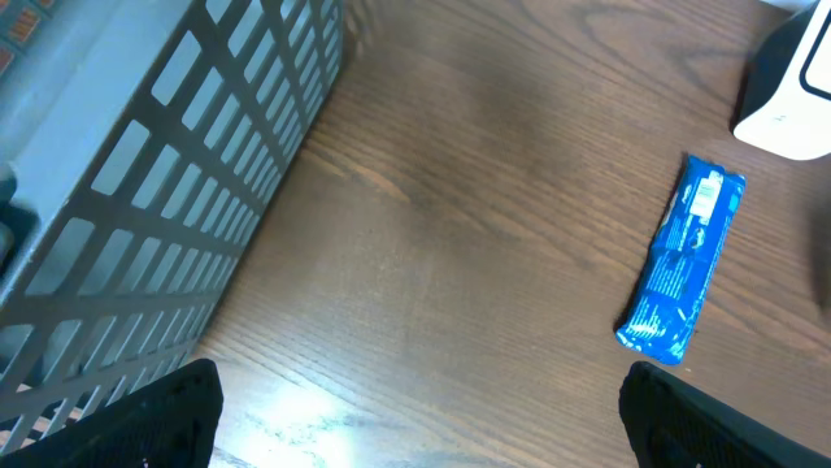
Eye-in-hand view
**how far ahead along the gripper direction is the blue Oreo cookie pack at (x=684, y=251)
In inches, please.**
approximately 10.1 in

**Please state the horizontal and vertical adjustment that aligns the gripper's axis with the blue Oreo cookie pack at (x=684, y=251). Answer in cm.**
right by 23.7 cm / down by 10.4 cm

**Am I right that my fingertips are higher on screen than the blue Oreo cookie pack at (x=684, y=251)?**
no

